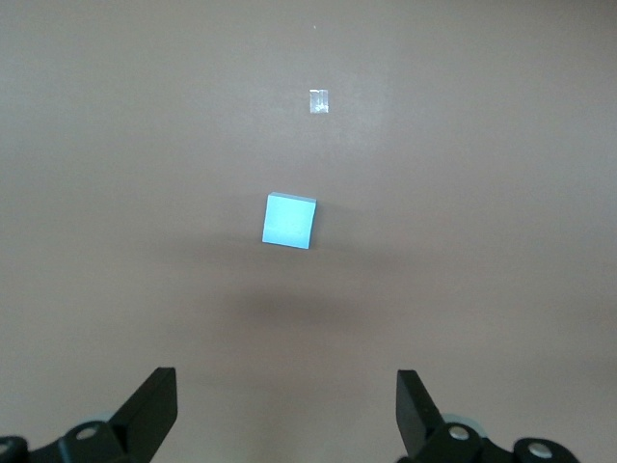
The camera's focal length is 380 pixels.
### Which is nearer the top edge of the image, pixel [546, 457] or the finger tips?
the finger tips

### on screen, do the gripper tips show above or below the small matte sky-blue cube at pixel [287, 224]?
below

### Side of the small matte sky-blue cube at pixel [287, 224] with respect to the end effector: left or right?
left

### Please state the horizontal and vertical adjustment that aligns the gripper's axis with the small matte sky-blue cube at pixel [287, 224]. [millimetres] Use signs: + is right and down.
-20, -49

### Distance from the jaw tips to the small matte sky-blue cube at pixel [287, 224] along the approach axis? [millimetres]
313

